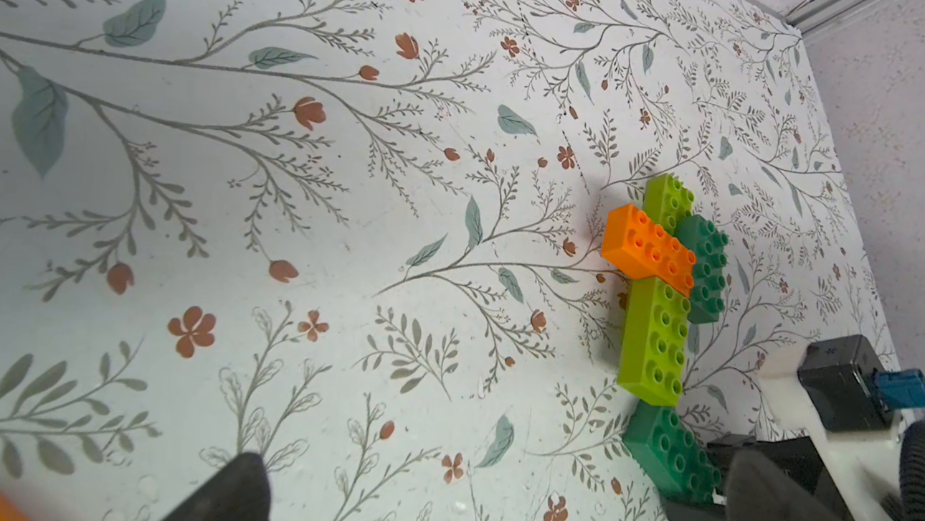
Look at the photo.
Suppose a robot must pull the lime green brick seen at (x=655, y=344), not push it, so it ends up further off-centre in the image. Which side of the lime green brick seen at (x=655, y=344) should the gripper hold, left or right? right
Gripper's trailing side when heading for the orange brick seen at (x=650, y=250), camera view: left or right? left
